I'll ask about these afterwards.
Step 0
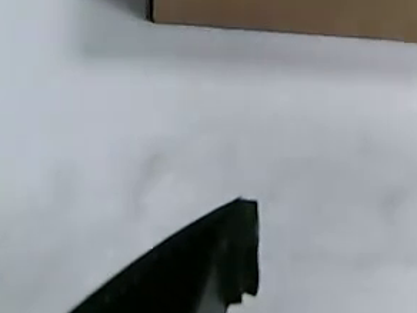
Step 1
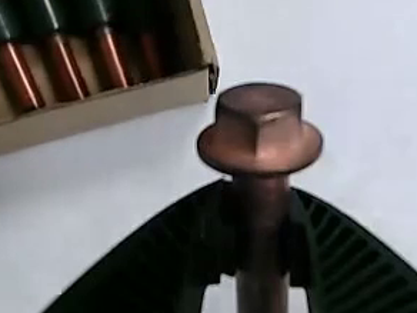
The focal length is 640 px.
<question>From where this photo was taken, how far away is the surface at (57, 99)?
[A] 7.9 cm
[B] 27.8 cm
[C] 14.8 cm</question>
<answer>[B] 27.8 cm</answer>
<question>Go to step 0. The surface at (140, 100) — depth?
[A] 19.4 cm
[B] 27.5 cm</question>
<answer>[B] 27.5 cm</answer>
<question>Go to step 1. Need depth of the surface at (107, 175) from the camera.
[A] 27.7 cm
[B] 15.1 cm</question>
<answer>[A] 27.7 cm</answer>
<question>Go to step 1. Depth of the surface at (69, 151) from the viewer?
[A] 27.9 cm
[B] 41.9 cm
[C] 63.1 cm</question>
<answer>[A] 27.9 cm</answer>
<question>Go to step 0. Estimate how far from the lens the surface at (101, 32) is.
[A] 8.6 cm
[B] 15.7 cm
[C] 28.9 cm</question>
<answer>[C] 28.9 cm</answer>
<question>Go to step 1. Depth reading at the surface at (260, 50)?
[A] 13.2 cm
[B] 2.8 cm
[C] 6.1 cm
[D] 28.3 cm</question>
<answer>[D] 28.3 cm</answer>
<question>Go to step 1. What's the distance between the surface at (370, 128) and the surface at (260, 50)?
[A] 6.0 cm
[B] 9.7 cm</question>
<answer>[A] 6.0 cm</answer>
